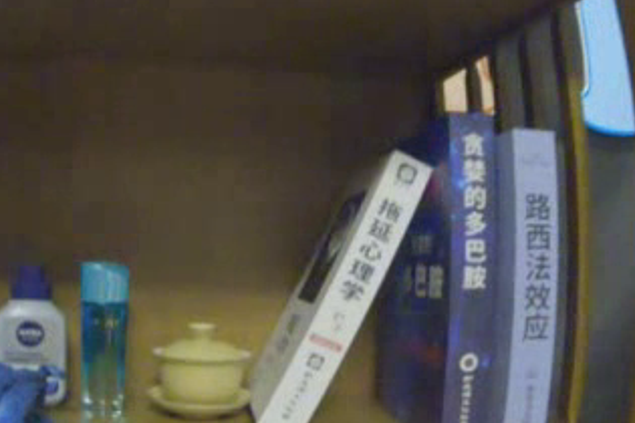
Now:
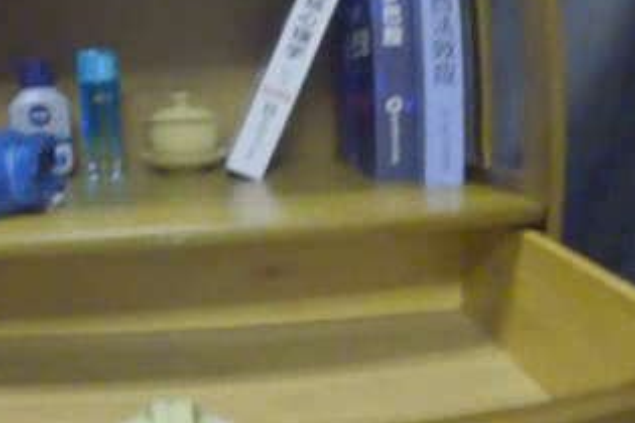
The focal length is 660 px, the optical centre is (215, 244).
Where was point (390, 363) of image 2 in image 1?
out of view
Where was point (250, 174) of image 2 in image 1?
out of view
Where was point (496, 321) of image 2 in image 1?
out of view
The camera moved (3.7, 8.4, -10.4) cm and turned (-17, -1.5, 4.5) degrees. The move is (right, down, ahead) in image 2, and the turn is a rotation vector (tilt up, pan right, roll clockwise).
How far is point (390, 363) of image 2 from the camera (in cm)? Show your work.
Match in image 1: out of view, so can't triangulate
Estimated depth ≈ 44.9 cm
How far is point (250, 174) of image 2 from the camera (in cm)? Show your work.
Match in image 1: out of view, so can't triangulate
Estimated depth ≈ 58.0 cm
